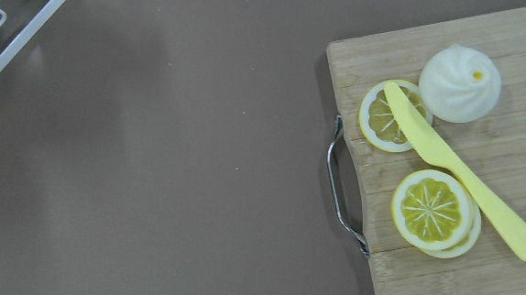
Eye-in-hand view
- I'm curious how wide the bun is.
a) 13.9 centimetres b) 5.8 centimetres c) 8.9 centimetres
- b
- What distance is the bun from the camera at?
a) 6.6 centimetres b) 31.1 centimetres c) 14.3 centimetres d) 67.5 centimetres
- b
